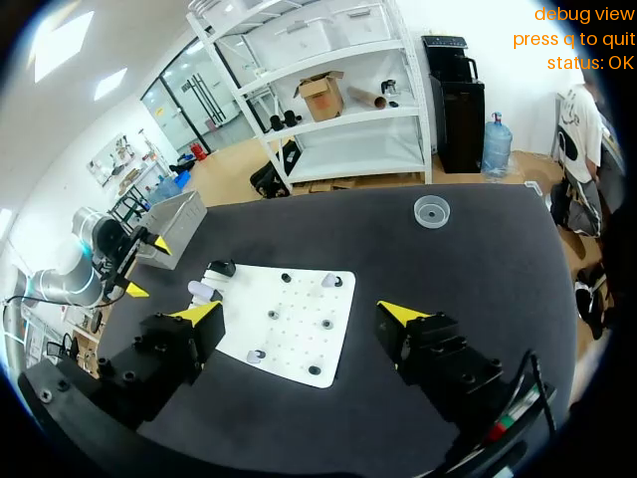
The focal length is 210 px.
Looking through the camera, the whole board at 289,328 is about 10.3 inches away.
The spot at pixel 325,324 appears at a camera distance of 9.7 inches.
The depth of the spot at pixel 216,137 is 142.3 inches.
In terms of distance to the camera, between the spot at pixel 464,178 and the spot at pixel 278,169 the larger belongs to the spot at pixel 278,169.
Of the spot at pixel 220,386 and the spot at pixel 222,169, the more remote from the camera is the spot at pixel 222,169.
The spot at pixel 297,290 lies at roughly 11.7 inches from the camera.
